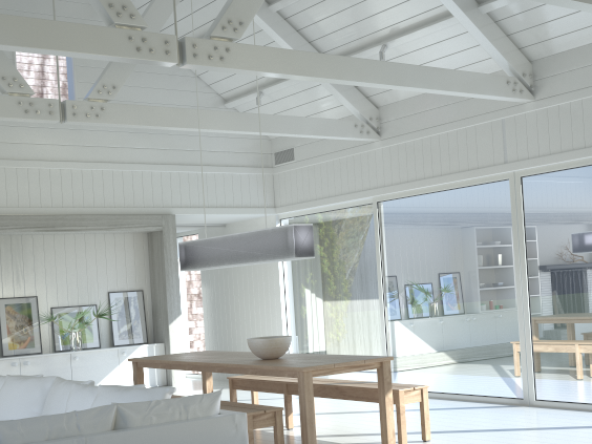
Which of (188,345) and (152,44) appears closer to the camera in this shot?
(152,44)

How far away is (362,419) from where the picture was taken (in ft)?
30.2

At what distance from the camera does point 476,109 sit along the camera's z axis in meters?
10.0

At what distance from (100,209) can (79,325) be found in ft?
4.80

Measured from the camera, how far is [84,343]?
11.5 m

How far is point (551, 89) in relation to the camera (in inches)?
362

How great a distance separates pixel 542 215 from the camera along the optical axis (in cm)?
933

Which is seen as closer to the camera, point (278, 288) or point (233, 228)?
point (278, 288)

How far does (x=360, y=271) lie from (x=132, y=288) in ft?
9.74

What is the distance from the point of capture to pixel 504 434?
7.82 m

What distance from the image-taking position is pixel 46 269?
11.4 metres

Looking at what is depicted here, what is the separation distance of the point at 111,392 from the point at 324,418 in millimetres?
3402

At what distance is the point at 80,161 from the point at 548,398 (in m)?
6.15

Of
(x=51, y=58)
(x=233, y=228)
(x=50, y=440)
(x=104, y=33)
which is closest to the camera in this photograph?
(x=50, y=440)

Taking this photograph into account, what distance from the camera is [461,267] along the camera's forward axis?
1022cm

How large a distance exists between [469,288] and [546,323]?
108cm

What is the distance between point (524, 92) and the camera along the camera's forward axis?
929 centimetres

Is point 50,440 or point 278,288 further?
point 278,288

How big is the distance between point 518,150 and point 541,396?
8.24 feet

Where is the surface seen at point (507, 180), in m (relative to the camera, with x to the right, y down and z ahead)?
(2.20, -0.43, 9.69)

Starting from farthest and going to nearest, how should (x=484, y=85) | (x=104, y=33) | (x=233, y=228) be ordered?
(x=233, y=228), (x=484, y=85), (x=104, y=33)

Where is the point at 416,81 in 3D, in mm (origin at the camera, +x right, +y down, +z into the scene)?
(1077, -1255, 8425)

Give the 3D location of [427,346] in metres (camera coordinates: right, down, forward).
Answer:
(1.52, 1.45, 10.64)
